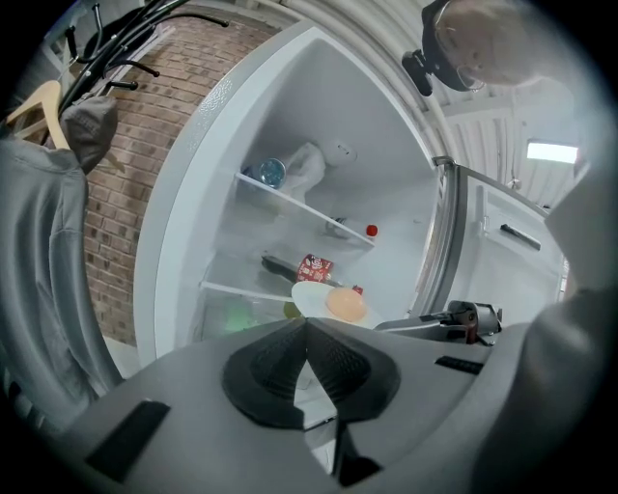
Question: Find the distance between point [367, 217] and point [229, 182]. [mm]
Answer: 421 mm

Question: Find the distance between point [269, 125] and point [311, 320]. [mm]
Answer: 455 mm

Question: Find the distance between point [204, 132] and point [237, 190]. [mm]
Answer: 284 mm

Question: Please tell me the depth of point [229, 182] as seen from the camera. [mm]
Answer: 212 mm

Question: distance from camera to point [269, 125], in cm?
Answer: 32.2 cm

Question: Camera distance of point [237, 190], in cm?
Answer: 33.5 cm

